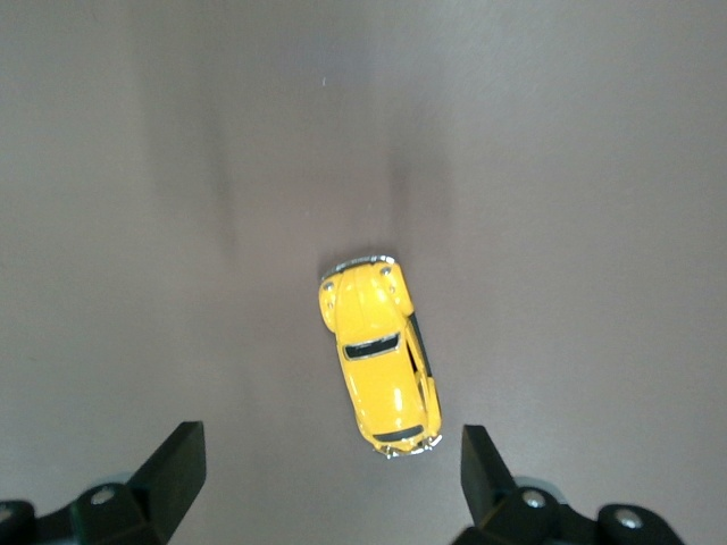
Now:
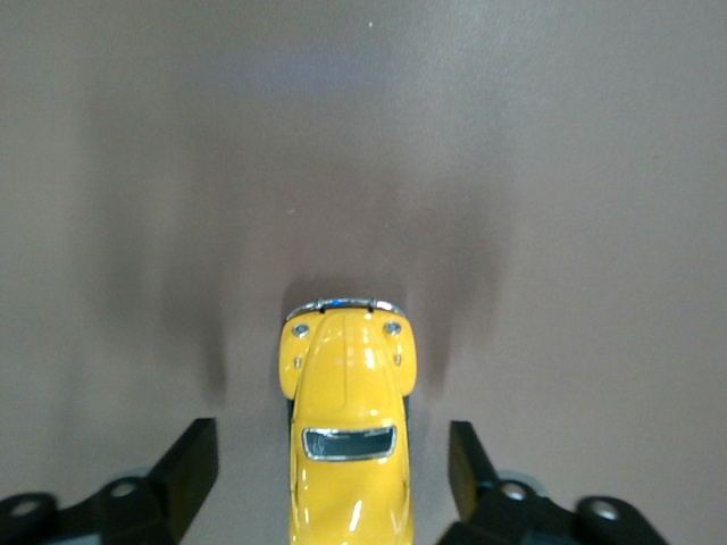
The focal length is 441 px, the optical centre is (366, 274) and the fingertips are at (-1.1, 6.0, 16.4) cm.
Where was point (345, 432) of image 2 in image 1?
[368, 342]
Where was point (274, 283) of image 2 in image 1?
[308, 261]
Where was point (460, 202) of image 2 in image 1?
[416, 176]
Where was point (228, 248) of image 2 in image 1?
[275, 246]
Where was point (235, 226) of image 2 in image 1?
[275, 231]
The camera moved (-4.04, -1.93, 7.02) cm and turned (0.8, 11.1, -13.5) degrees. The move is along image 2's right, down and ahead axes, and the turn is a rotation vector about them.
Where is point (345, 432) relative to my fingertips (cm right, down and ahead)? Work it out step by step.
In image 1: (368, 342)
Lens distortion: small
Corrected for the turn = (368, 342) rotated by (-0.8, -11.1, 13.5) degrees = (265, 338)
Disparity in y = 338 - 432 = -94 px
Pixels from centre = 338 - 274 = 64 px
Depth = (focal length * move down - pixels from centre * move ahead) / disparity = (441 * (-1.93) - 64 * 7.02) / (-94) = (-851.13 - 449.28) / (-94) = -1300.41 / (-94) = 13.8 cm
Right of the camera = (x - centre x) * depth / focal length = (345 - 366) * 13.8 / 441 = -0.7 cm
Down from the camera = (y - centre y) * depth / focal length = (432 - 274) * 13.8 / 441 = 4.9 cm
Offset = (right, down, depth) - fingertips = (-0.7, 4.9, 13.8) - (-1.1, 6.0, 16.4) = (0.4, -1.1, -2.6) cm
Between the fingers? maybe
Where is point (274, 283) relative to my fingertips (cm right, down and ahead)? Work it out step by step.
In image 1: (308, 261)
Lens distortion: small
Corrected for the turn = (308, 261) rotated by (-0.8, -11.1, 13.5) degrees = (223, 243)
Disparity in x = 223 - 274 = -51 px
Pixels from centre = 223 - 366 = -143 px
Depth = (focal length * move right - pixels from centre * move ahead) / disparity = (441 * (-4.04) - (-143) * 7.02) / (-51) = (-1781.64 - (-1003.86)) / (-51) = -777.78 / (-51) = 15.3 cm
Right of the camera = (x - centre x) * depth / focal length = (274 - 366) * 15.3 / 441 = -3.2 cm
Down from the camera = (y - centre y) * depth / focal length = (283 - 274) * 15.3 / 441 = 0.3 cm
Offset = (right, down, depth) - fingertips = (-3.2, 0.3, 15.3) - (-1.1, 6.0, 16.4) = (-2.1, -5.7, -1.1) cm
Between the fingers? no
